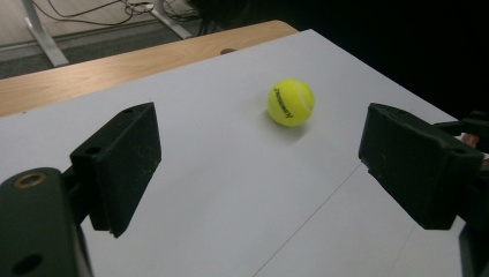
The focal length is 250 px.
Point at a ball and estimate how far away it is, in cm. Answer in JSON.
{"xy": [290, 103], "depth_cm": 32.7}
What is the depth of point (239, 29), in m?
0.596
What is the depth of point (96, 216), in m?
0.072
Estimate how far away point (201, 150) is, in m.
0.307
